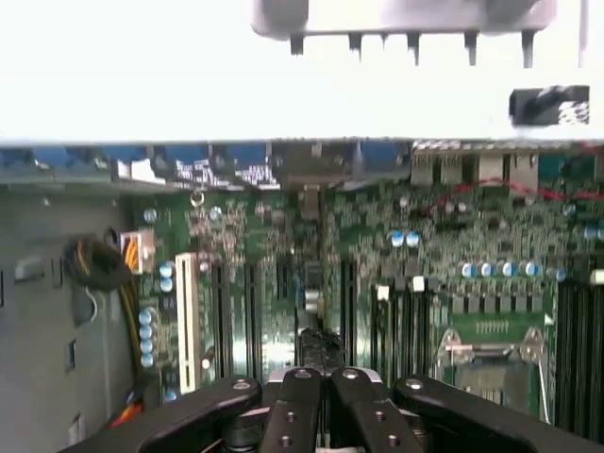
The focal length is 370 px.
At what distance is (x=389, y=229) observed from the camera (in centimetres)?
23.9

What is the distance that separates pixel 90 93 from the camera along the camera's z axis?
85mm

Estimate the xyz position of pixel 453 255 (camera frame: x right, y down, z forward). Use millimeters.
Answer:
(98, 16, 239)

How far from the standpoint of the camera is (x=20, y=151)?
0.390 ft

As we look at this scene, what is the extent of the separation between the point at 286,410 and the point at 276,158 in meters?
0.078

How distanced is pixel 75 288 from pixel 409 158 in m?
0.171

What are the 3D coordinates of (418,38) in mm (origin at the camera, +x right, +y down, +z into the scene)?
(80, -132, 252)

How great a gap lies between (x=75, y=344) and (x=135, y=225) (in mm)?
81

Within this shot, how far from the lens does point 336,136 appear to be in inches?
3.41

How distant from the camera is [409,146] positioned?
128mm

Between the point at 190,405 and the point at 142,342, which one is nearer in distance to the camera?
the point at 190,405

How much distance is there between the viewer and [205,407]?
9.0cm

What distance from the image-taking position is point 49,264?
16.6cm

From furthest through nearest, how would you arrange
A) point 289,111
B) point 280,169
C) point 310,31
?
1. point 310,31
2. point 280,169
3. point 289,111

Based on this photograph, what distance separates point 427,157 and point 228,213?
0.413ft

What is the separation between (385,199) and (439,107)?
15.3 centimetres

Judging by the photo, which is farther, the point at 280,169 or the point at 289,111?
the point at 280,169

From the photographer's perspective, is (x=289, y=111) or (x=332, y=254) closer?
(x=289, y=111)

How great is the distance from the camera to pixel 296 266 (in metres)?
0.239

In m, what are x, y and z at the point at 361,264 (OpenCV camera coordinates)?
(0.039, 0.022, 0.239)

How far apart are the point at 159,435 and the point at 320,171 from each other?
0.295 ft

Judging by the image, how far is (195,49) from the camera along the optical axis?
24.9 cm

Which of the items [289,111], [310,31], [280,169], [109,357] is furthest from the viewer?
[310,31]
